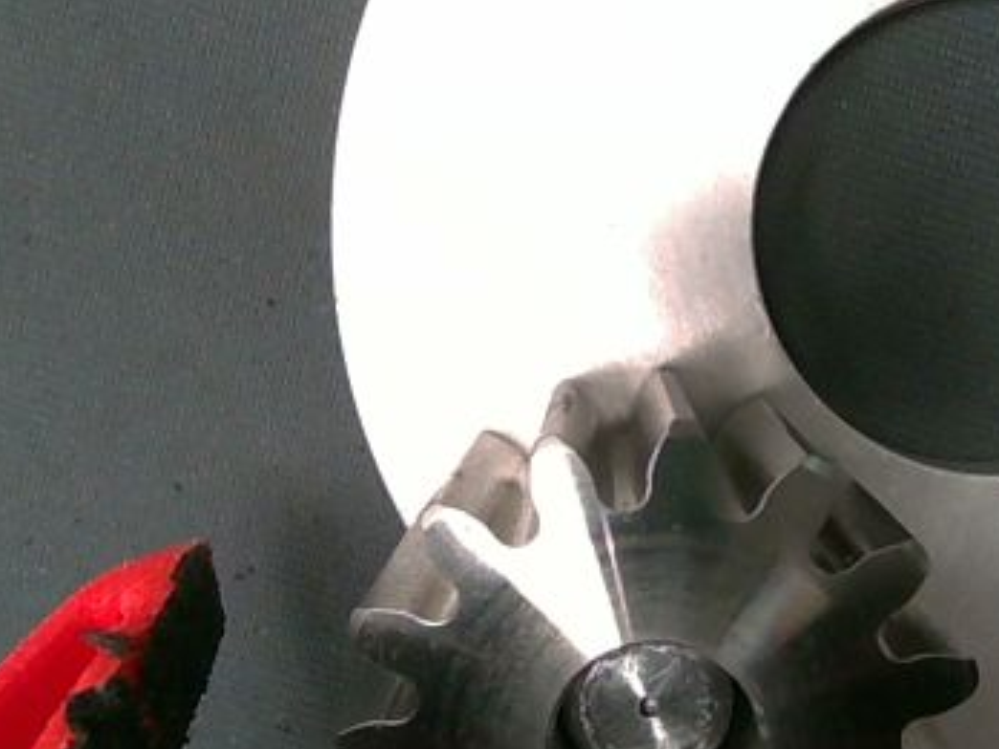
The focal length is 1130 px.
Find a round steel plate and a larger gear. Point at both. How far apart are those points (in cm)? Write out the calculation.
Round steel plate: pixel (523, 199), depth ≈ 11.7 cm
Larger gear: pixel (653, 730), depth ≈ 8.9 cm
Offset across the image ≈ 4.7 cm
Depth offset = 11.7 - 8.9 = 2.8 cm
Distance = √(offset across the image² + depth offset²) = √(4.7² + 2.8²) = 5.5 cm
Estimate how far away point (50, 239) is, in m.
0.12
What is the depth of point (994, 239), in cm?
12.1
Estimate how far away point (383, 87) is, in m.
0.12
